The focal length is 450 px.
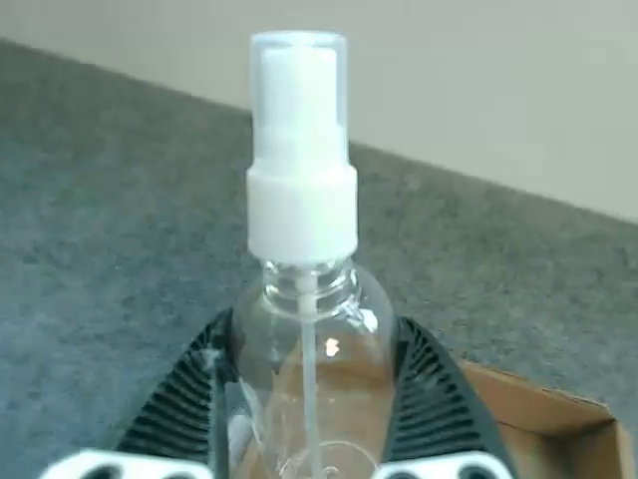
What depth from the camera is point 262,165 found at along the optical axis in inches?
3.72

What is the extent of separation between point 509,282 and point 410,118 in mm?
149

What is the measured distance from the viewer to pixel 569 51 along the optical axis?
288mm

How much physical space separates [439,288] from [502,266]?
5.2 centimetres

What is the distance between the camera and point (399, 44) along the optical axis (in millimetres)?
324

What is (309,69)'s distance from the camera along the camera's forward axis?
8.6 centimetres

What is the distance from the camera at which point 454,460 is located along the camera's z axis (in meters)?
0.077

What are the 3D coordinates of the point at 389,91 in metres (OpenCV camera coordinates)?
(0.045, -0.115, 0.350)

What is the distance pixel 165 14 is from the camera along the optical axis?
0.378 m

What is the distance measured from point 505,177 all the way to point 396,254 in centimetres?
12.3

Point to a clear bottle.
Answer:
(304, 310)

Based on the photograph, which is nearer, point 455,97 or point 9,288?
point 9,288

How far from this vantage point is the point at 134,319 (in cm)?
26.6

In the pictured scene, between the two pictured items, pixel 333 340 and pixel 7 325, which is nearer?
pixel 333 340

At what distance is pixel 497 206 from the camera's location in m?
0.349

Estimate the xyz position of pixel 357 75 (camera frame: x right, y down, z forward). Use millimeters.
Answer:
(21, -128, 351)

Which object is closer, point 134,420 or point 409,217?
point 134,420

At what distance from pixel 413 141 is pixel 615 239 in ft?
0.552
